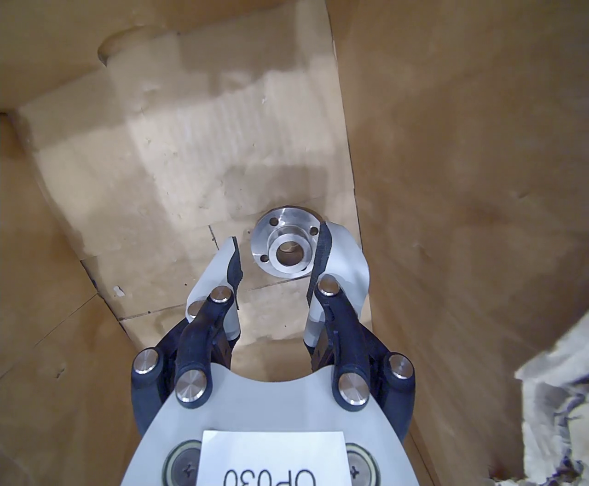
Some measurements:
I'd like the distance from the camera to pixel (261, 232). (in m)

Close to 0.522 m.

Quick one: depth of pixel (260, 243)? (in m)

It's roughly 0.531 m from the lens.

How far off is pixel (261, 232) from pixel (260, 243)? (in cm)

~2.8 cm

